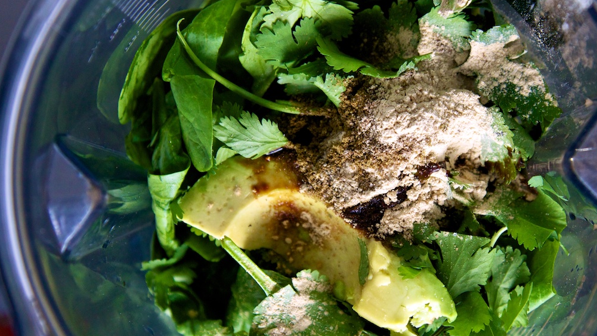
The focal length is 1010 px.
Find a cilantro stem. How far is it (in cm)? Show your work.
Pixel: (235, 88)
Edges: (176, 36), (302, 113)
Apparent span = √((302 - 176)² + (113 - 36)²) = 148 px
Physical span ≈ 4.3 cm
Depth = focal length · physical span / apparent span = 1010 · 4.3 / 148 = 29.3 cm
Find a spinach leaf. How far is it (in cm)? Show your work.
Pixel: (147, 64)
Edges: (117, 116), (179, 11)
Apparent span = √((179 - 117)² + (116 - 11)²) = 122 px
Physical span ≈ 3.6 cm
Depth = focal length · physical span / apparent span = 1010 · 3.6 / 122 = 29.8 cm
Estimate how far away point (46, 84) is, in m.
0.30
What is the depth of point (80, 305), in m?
0.31
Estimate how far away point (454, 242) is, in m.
0.29
